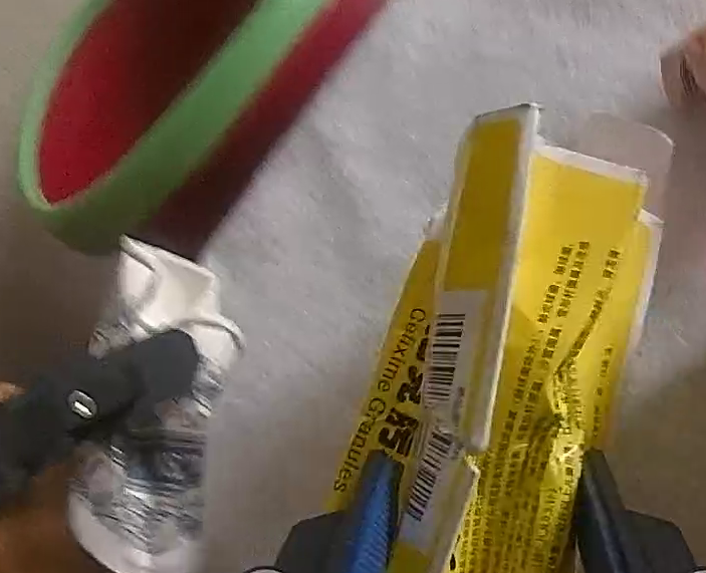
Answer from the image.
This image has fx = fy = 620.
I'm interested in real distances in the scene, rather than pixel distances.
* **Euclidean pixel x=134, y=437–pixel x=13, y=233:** 17.2 inches
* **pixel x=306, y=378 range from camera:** 7.7 inches
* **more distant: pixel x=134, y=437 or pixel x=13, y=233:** pixel x=13, y=233
